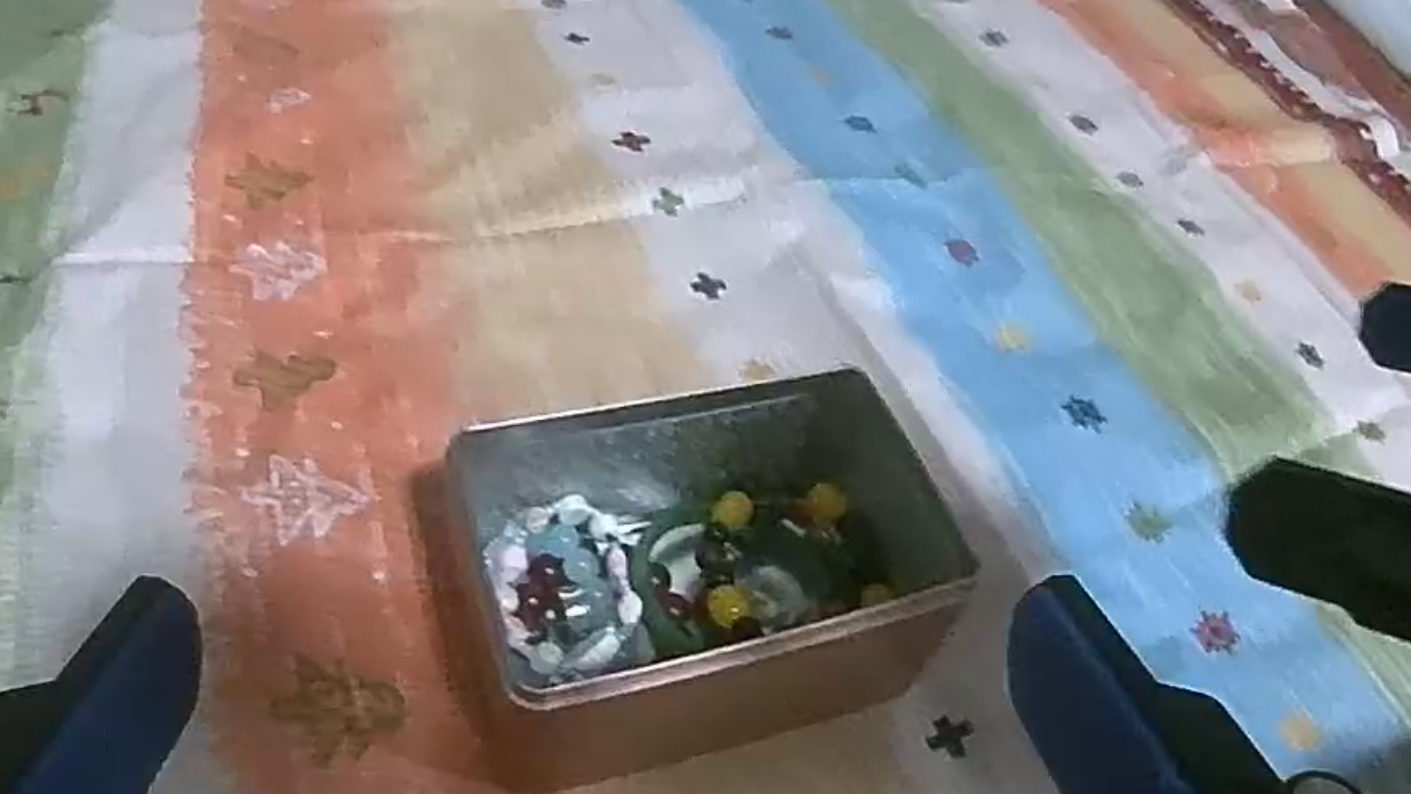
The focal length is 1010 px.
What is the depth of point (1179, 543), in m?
0.364
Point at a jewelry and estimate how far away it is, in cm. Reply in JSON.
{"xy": [668, 575], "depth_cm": 32.6}
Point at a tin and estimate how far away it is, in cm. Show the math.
Pixel: (897, 494)
Edge pixels: (674, 398), (737, 747)
Size in pixels = √((737 - 674)² + (747 - 398)²) = 355 px
Real size ≈ 11.2 cm
Depth = focal length · real size / size in pixels = 1010 · 11.2 / 355 = 31.9 cm
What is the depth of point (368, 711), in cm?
28.2
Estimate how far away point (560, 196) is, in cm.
49.5
